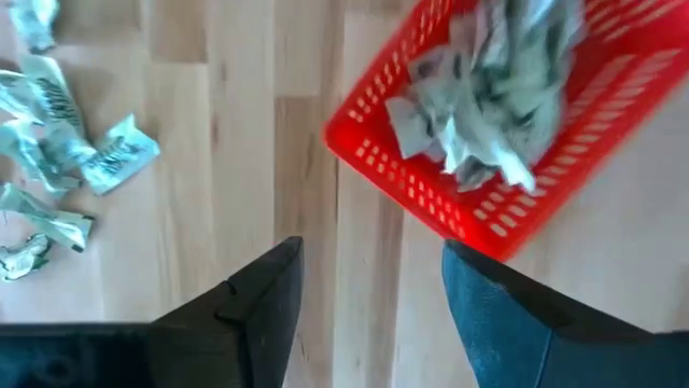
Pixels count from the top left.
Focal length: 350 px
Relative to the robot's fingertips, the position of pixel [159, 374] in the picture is lower.
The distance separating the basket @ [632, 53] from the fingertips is 0.188 m.
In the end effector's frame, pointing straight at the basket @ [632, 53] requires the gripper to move up.
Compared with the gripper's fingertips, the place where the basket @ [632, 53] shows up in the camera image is higher.
